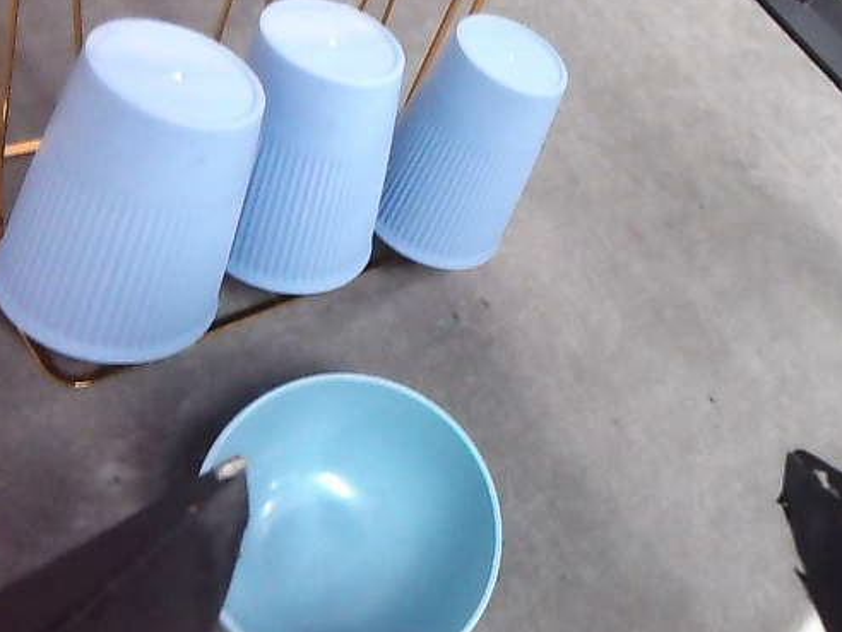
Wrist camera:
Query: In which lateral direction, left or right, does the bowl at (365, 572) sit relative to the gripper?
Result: left
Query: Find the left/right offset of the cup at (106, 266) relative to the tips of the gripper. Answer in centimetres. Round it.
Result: left 14 centimetres
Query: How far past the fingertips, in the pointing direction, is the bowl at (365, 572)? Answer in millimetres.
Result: 163 millimetres
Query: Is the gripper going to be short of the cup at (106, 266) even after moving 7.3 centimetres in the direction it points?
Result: yes
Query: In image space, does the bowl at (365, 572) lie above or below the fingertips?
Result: below
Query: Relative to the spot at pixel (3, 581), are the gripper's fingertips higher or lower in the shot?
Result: higher
